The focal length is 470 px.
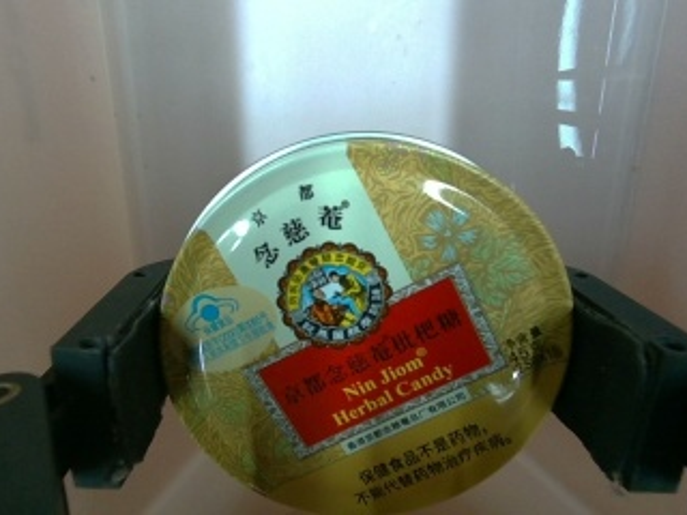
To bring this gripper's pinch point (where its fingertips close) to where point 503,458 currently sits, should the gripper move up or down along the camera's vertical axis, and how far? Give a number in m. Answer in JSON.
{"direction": "down", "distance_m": 0.026}

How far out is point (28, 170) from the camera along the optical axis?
128mm

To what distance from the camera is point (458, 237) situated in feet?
0.22

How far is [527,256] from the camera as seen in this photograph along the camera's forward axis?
69 mm

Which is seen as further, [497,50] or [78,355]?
[497,50]

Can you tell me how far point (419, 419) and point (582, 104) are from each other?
0.321 feet

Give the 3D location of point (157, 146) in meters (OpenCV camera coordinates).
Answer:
(-0.052, -0.031, 0.127)

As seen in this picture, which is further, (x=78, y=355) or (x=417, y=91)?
(x=417, y=91)

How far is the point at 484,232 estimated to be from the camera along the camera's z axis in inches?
2.63

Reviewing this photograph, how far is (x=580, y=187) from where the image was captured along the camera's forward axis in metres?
0.13

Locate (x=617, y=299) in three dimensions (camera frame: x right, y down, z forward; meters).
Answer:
(0.043, 0.007, 0.076)

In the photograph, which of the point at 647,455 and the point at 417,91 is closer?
the point at 647,455

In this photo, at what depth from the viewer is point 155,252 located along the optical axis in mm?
136

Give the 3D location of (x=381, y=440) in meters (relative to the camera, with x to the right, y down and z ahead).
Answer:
(0.006, 0.029, 0.073)

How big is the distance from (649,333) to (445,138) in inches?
3.00

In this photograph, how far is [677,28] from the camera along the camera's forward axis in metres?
0.12

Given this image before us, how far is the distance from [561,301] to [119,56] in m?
0.12

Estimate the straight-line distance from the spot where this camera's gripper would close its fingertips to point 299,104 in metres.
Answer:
0.05

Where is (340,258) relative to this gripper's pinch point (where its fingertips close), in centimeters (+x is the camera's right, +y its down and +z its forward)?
(-0.1, -0.6, -4.7)

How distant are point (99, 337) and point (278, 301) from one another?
2.5 centimetres

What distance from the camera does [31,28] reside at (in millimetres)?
117

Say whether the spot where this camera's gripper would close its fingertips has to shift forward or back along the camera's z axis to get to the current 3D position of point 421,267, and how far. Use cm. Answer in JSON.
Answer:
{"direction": "back", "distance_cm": 4.6}

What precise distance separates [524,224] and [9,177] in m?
0.14

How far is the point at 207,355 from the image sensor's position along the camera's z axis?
69mm
